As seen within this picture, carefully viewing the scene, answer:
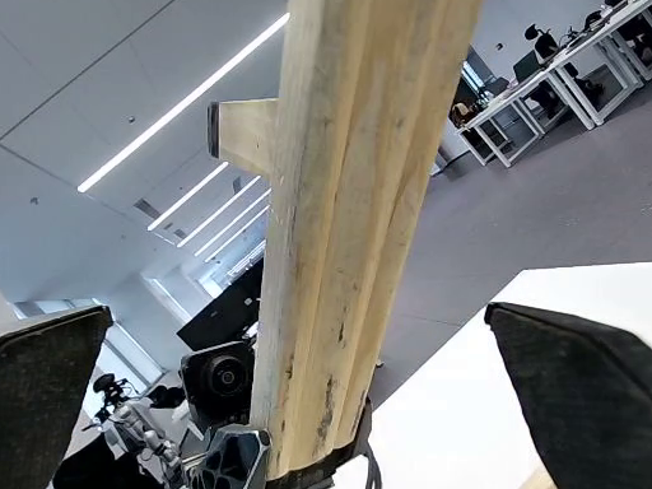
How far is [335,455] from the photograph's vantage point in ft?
0.532

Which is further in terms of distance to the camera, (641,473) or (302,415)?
(302,415)

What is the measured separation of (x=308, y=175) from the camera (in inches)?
3.88

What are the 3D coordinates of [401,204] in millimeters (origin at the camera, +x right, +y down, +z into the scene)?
(21, -11, 110)

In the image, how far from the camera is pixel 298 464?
0.467 feet

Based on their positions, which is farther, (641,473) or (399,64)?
(399,64)

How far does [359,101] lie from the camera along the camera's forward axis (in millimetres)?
93

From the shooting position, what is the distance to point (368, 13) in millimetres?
86

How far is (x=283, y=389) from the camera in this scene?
0.130 meters

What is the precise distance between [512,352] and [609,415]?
0.026m

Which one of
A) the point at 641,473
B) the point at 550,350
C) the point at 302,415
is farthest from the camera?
the point at 302,415

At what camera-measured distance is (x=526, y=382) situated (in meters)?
0.081

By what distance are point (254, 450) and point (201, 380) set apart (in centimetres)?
8.9

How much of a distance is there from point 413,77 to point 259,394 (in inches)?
4.55

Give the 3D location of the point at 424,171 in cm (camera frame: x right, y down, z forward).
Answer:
(2.5, -1.9, 10.5)

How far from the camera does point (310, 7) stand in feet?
0.300

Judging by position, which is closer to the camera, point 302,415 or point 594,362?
point 594,362

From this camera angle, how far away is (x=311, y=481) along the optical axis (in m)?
0.167

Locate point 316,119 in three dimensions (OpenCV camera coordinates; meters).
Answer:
(-0.002, -0.029, 0.096)

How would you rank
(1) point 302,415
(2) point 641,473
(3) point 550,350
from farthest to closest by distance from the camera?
(1) point 302,415 → (3) point 550,350 → (2) point 641,473

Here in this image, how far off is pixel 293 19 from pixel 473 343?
2.180 feet

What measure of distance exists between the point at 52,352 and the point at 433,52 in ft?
0.329
